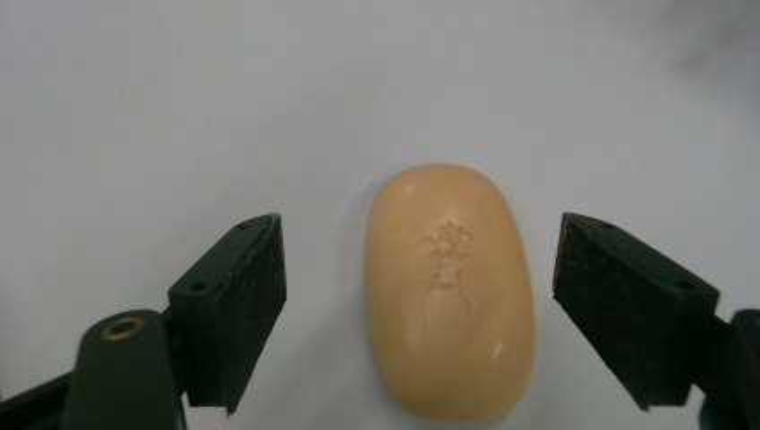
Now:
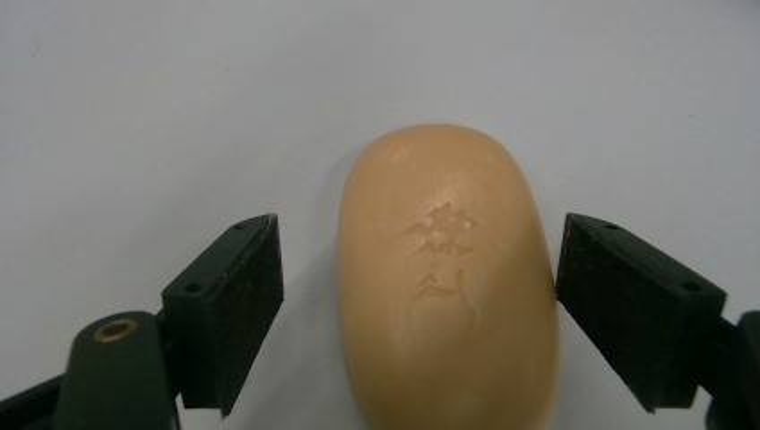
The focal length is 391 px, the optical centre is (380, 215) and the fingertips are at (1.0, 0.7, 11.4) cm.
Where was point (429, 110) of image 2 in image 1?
[434, 152]
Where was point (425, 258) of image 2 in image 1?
[434, 261]
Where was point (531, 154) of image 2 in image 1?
[515, 189]
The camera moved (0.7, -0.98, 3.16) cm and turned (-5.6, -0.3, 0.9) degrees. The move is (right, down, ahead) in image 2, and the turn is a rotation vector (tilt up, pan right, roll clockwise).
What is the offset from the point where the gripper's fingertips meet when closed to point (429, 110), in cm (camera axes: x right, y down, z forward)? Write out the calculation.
In image 1: (434, 152)
Lens distortion: small
Corrected for the turn = (434, 152) rotated by (5.6, 0.3, -0.9) degrees = (436, 111)
Parallax in x = 436 − 429 = 7 px, too small to triangulate
Depth ≈ 14.2 cm
Right of the camera = (x − centre x) × depth ÷ focal length = (429 − 380) × 14.2 ÷ 391 = 1.8 cm
Down from the camera = (y − centre y) × depth ÷ focal length = (110 − 215) × 14.2 ÷ 391 = -3.8 cm
From the fingertips = (right, down, depth) − fingertips = (1.8, -3.8, 14.2) − (1.0, 0.7, 11.4) = (0.8, -4.5, 2.8) cm
Between the fingers? no
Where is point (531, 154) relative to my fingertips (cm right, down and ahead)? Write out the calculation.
In image 1: (515, 189)
Lens distortion: small
Corrected for the turn = (515, 189) rotated by (5.6, 0.3, -0.9) degrees = (518, 148)
Parallax in x = 518 − 531 = -13 px
Pixels from centre = 518 − 380 = 138 px
Depth = (focal length × move right − pixels from centre × move ahead) ÷ parallax = (391 × 0.7 − 138 × 3.16) ÷ (-13) = (273.7 − 436.08) ÷ (-13) = -162.38 ÷ (-13) = 12.5 cm
Right of the camera = (x − centre x) × depth ÷ focal length = (531 − 380) × 12.5 ÷ 391 = 4.8 cm
Down from the camera = (y − centre y) × depth ÷ focal length = (154 − 215) × 12.5 ÷ 391 = -2.0 cm
From the fingertips = (right, down, depth) − fingertips = (4.8, -2.0, 12.5) − (1.0, 0.7, 11.4) = (3.8, -2.7, 1.1) cm
Between the fingers? no
